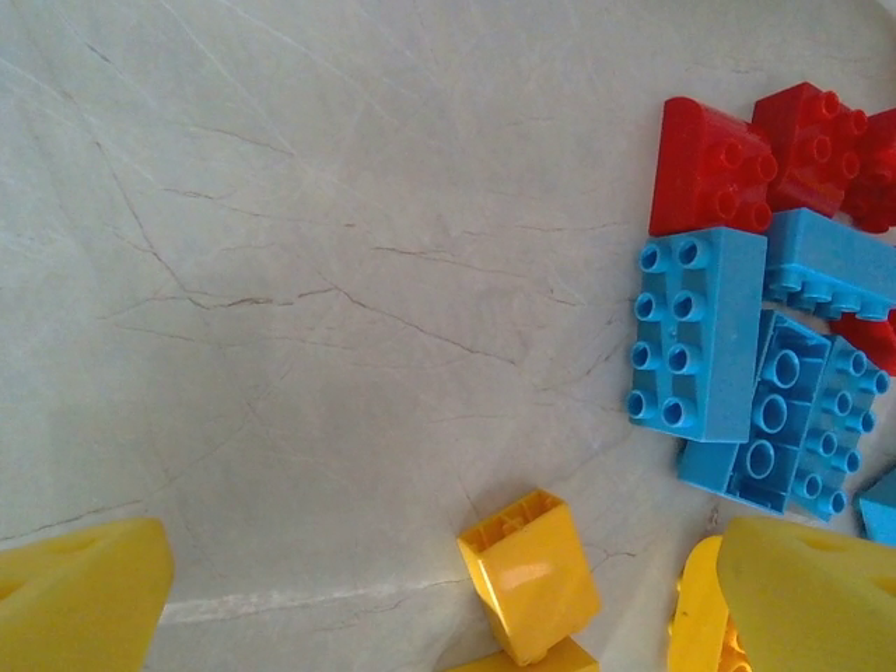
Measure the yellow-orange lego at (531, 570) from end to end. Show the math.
Real size ≈ 4.1 cm
Edge pixels: (505, 509), (561, 640)
Size in pixels = √((561 - 505)² + (640 - 509)²) = 142 px
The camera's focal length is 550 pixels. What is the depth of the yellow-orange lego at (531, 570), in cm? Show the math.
Depth = focal length × real size / size in pixels = 550 × 4.1 / 142 = 15.9 cm
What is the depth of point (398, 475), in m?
0.16
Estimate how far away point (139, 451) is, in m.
0.13
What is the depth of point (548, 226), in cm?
17.3
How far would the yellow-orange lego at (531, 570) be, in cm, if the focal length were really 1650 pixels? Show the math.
Depth = focal length × real size / size in pixels = 1650 × 4.1 / 142 = 47.6 cm
